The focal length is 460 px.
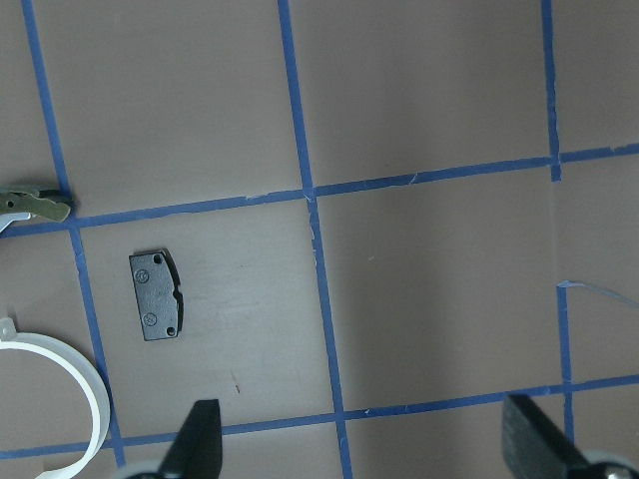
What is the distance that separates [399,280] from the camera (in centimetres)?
47.0

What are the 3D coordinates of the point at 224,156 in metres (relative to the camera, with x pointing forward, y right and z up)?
(0.454, -0.096, 0.084)

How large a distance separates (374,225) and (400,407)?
0.196 meters

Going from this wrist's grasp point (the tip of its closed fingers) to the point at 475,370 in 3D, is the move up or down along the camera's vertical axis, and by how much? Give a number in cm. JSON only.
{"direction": "down", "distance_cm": 7.8}

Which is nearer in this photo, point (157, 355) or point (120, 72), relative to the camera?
point (120, 72)

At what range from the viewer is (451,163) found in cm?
45.3

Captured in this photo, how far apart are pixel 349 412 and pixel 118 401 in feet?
0.805

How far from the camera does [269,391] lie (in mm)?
487

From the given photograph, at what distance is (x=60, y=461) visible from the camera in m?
0.499

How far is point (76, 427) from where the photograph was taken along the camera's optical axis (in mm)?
493

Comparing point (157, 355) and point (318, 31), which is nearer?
point (318, 31)

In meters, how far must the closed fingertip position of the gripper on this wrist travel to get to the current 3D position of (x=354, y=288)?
0.312

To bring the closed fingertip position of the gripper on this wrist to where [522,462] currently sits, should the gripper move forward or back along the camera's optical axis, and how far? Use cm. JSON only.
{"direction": "back", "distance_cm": 3.0}

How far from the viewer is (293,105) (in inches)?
17.59

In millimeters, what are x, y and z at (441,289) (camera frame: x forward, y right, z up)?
(471, 122, -49)

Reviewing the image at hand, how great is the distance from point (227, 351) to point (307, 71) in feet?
0.960

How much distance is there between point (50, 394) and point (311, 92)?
0.415 meters

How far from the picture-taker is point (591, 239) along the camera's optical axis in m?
0.463

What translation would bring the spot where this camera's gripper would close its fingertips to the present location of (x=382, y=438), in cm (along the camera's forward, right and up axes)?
(33.4, 5.2, -15.3)

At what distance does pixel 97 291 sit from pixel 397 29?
1.292ft

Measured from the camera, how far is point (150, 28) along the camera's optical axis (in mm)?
437

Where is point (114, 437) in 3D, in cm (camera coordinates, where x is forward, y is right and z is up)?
(49.4, -22.2, -21.0)

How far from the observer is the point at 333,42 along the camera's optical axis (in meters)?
0.438

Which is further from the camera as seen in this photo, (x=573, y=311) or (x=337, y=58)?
(x=573, y=311)

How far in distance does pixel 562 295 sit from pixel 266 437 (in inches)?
13.48
